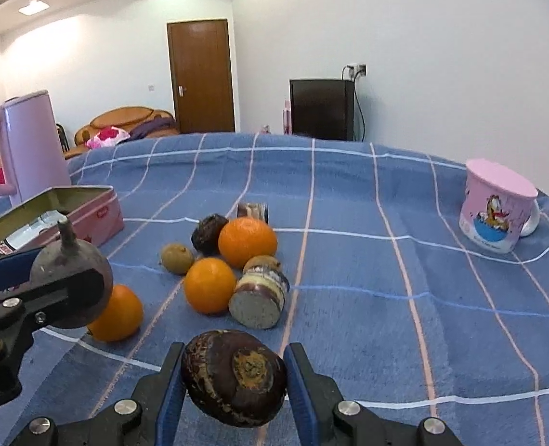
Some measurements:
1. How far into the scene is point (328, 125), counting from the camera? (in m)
1.742 meters
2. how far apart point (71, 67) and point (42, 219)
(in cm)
438.5 centimeters
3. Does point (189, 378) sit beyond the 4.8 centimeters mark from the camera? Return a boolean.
true
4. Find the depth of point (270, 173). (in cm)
42.0 centimeters
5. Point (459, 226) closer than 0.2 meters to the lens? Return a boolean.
false
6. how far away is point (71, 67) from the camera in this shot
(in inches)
121.5 inches
